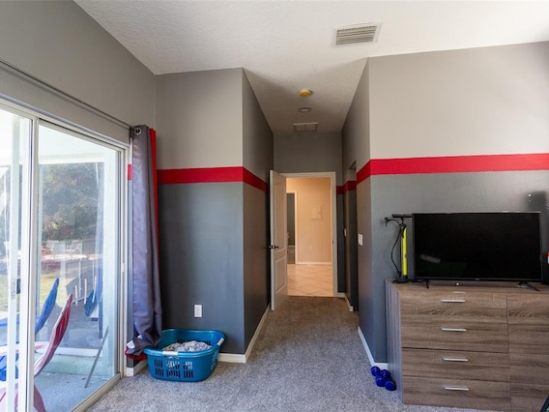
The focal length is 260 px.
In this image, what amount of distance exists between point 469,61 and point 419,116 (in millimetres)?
628

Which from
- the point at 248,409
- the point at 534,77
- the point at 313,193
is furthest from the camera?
the point at 313,193

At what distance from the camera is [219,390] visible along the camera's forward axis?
6.80ft

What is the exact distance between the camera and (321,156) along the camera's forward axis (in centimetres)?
457

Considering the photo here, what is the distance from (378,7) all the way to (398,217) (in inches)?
62.5

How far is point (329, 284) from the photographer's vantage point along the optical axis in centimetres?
522

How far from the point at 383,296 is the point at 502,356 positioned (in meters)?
0.83

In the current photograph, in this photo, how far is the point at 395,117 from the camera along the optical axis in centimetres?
237

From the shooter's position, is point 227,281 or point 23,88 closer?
point 23,88

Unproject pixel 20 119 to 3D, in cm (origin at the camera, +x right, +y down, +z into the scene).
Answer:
(-150, -51, 152)

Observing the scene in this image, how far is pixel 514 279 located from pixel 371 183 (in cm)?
126

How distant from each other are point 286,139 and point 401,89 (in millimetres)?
2490

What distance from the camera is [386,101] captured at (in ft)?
7.84

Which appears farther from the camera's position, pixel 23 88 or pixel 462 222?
pixel 462 222

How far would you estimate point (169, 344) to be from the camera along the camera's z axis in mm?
2471

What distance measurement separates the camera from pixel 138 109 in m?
2.41

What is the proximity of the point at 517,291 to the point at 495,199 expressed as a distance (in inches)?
30.5

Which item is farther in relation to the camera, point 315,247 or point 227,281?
point 315,247

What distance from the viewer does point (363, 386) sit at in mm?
2120

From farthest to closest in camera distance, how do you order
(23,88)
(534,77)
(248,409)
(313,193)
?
1. (313,193)
2. (534,77)
3. (248,409)
4. (23,88)

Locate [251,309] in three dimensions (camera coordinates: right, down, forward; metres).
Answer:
(-0.25, 1.12, 2.82)

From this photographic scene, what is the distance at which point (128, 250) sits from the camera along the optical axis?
235cm

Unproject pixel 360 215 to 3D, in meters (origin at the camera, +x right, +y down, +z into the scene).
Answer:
(0.97, 0.10, 2.98)
